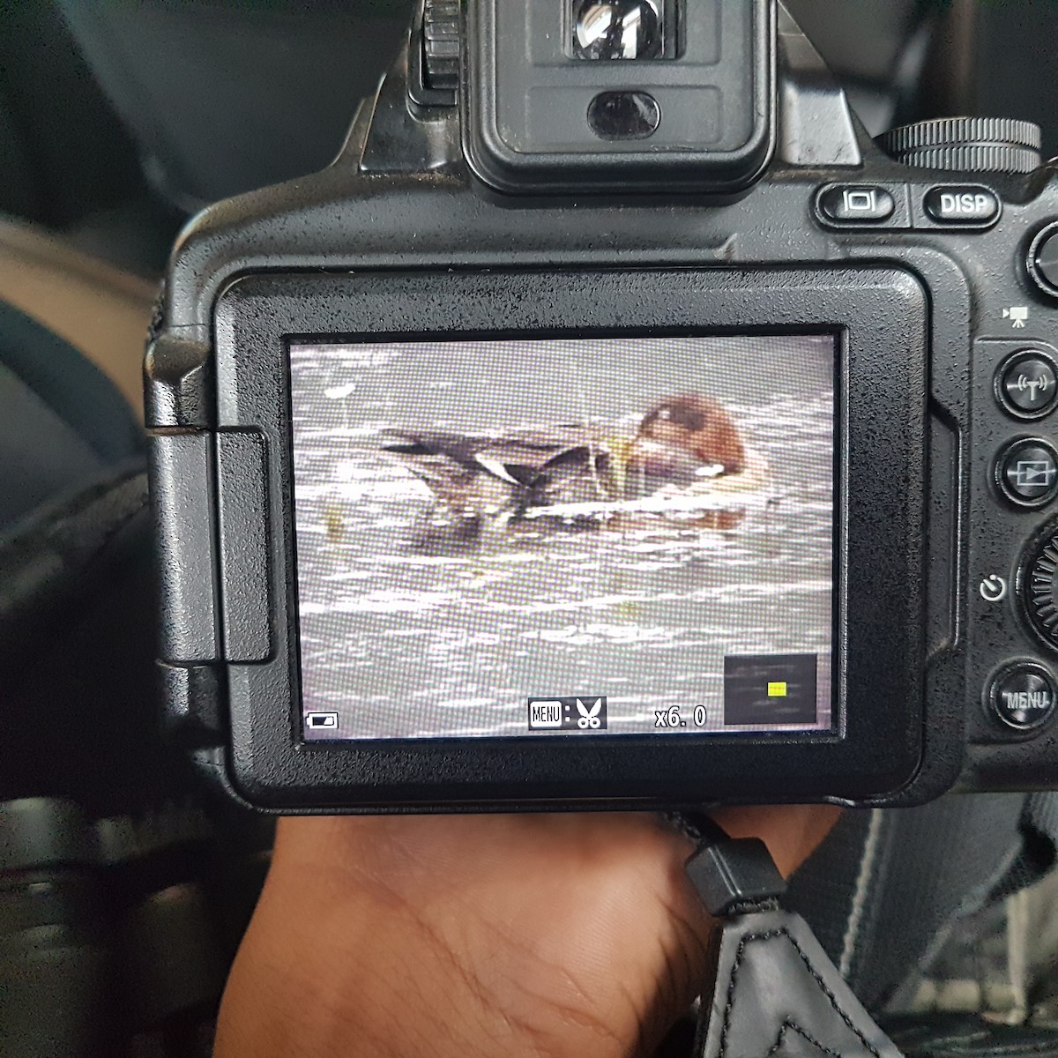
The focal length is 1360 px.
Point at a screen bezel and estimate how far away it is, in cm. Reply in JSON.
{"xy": [622, 760], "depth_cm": 16.0}
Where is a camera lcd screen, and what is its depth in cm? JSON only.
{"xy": [565, 534], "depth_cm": 15.6}
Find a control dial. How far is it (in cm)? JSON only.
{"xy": [966, 145], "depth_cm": 15.8}
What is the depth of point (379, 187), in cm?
15.5
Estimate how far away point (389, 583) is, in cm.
15.6
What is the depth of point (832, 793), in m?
0.16
